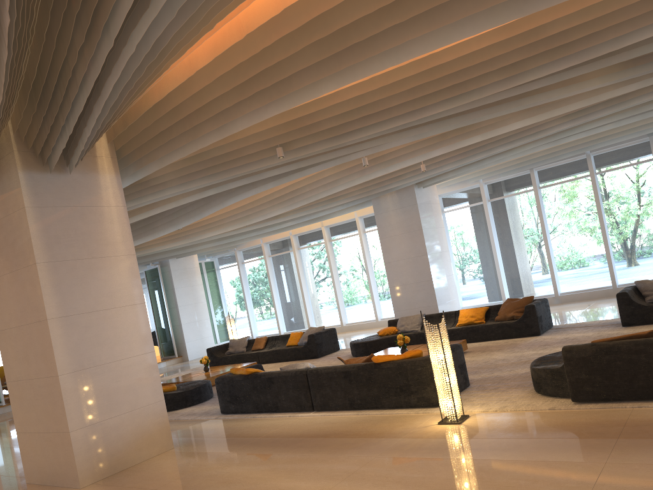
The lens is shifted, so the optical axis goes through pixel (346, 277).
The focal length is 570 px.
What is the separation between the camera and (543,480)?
158 inches

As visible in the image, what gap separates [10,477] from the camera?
24.1 feet

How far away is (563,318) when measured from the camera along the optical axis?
11751 millimetres

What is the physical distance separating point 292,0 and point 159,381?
480 centimetres

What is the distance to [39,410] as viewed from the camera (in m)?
6.47

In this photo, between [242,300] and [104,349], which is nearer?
[104,349]

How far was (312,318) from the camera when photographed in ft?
63.4

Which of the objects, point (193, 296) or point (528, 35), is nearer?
point (528, 35)

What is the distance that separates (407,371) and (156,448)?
324 cm

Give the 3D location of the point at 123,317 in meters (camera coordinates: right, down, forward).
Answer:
(-2.71, 0.48, 6.89)

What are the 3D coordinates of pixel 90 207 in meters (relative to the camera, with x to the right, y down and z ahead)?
(-3.06, -0.85, 6.77)

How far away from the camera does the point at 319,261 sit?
18924 millimetres

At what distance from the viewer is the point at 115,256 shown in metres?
6.93

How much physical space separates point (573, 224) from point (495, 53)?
9054 millimetres

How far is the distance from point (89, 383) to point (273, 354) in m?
7.42

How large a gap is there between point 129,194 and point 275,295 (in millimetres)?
11212

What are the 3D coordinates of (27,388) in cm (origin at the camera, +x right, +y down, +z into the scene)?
(-372, 129, 659)

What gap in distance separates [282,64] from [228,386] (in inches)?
192

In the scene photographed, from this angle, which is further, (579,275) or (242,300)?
(242,300)

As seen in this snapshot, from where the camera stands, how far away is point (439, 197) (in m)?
16.1

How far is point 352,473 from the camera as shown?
492 centimetres

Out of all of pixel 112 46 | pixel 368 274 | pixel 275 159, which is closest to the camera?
pixel 112 46

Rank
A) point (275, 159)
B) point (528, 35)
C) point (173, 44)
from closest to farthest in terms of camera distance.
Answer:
point (173, 44), point (528, 35), point (275, 159)
